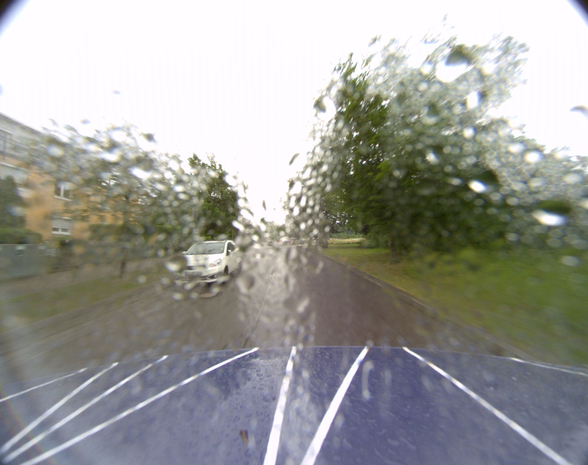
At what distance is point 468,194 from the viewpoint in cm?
599

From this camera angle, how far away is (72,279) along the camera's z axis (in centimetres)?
857

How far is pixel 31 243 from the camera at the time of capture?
852 cm

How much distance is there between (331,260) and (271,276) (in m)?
5.20

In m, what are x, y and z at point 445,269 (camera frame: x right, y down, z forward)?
(5.02, 1.23, 7.04)

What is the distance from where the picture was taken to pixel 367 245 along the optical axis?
21841 millimetres

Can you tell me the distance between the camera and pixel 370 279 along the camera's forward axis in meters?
7.09

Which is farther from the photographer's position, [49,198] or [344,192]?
[49,198]

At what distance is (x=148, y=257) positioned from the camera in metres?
15.6

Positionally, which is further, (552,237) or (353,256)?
(353,256)

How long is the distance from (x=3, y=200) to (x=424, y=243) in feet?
64.0

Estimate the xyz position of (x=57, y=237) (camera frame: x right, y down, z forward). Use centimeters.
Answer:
(-1715, 37, 1572)

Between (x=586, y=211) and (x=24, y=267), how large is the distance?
21529mm

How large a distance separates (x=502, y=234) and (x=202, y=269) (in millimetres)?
11997

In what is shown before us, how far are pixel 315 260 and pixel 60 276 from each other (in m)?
12.4

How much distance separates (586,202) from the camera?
8179 millimetres

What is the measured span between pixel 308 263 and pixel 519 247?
391 inches

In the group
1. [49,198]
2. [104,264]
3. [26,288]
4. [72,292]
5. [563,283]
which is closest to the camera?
[563,283]

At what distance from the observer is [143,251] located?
15.1 metres

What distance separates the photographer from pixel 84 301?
5.11 metres

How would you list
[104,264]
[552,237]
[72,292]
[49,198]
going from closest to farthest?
[72,292] < [552,237] < [104,264] < [49,198]

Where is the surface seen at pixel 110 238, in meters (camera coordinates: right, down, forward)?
(-13.15, 0.43, 15.49)
